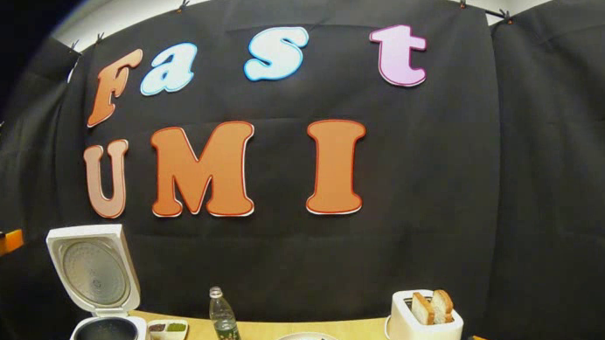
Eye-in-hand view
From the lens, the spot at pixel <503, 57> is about 75.8cm away.
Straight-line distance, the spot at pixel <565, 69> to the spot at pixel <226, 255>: 120.4cm.
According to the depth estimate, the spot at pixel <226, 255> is 81.9cm from the camera.
